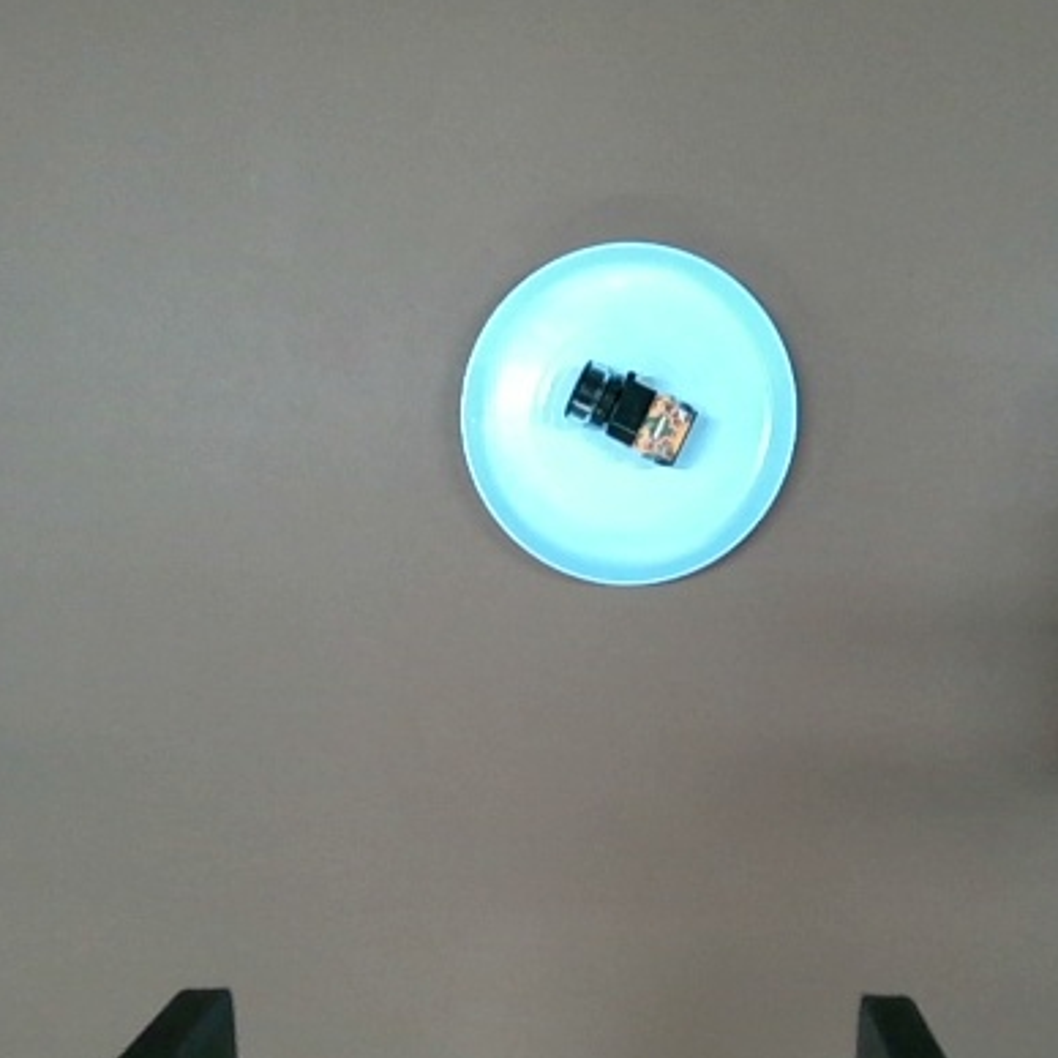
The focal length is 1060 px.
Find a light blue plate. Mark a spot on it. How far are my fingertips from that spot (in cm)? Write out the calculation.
Where the fingertips would meet: pixel (547, 1052), depth ≈ 16.4 cm
Light blue plate: pixel (620, 519), depth ≈ 60.6 cm
Ahead = object depth - fingertip depth = 60.6 - 16.4 = 44.2 cm
Right of the fingertips ≈ 1.4 cm
Down from the fingertips ≈ -13.8 cm
Total distance = √(ahead² + right² + down²) = √(44.2² + 1.4² + (-13.8)²) = 46.3 cm
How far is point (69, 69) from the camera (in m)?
0.580
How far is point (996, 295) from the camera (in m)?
0.582
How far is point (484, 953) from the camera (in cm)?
65.7
